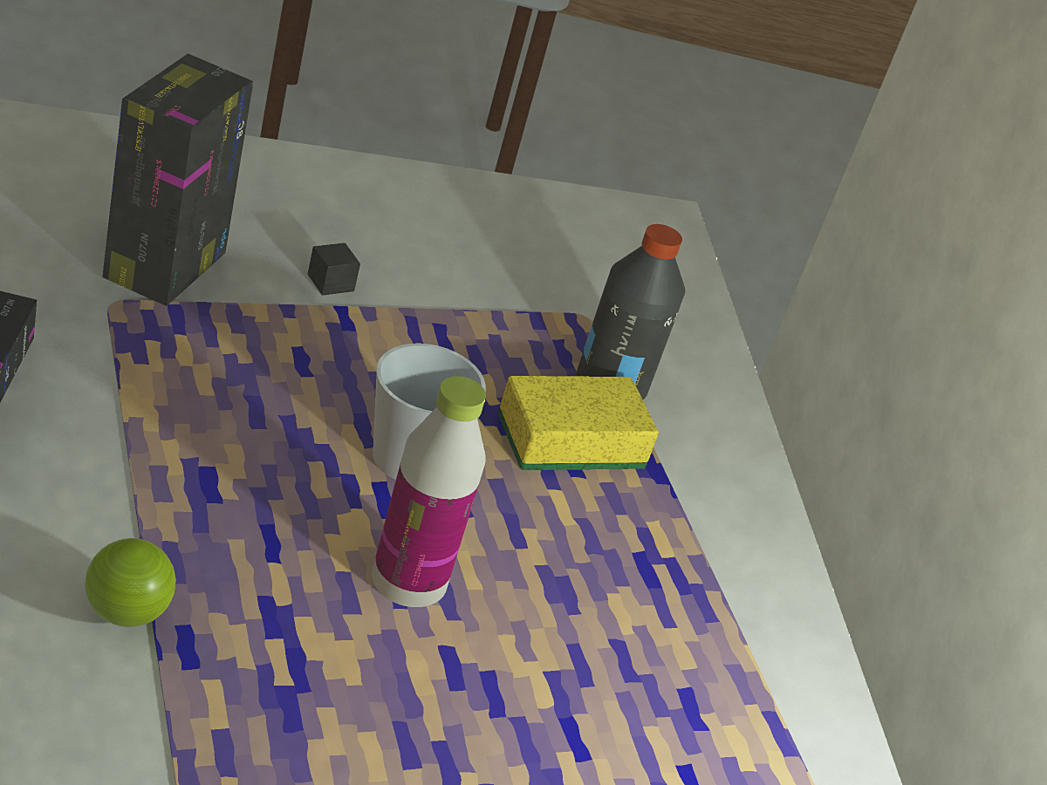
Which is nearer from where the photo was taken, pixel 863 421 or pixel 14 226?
pixel 14 226

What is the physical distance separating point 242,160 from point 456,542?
564 mm

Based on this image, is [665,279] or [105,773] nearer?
[105,773]

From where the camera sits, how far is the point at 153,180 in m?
1.299

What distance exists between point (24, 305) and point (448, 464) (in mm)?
381

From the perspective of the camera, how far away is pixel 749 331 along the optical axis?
2.812 metres

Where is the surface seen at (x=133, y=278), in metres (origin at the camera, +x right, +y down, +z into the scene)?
(-0.313, -0.091, 1.359)

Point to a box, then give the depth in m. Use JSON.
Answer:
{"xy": [175, 177], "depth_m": 1.290}

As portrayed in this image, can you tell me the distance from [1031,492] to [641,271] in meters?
0.348

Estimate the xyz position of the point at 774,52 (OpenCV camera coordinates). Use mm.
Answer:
(538, -728, 3628)

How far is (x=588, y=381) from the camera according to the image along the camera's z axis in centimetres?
135.5

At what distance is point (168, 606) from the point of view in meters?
1.117

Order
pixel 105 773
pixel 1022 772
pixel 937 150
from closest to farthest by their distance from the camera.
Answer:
1. pixel 105 773
2. pixel 1022 772
3. pixel 937 150

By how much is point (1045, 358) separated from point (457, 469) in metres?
0.502

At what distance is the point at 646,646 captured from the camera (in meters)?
1.196

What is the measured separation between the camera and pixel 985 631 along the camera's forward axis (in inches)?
53.28

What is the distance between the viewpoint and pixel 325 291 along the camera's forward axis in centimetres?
142.7

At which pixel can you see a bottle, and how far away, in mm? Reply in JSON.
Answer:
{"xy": [432, 498], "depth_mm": 1108}

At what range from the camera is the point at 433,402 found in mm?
1294
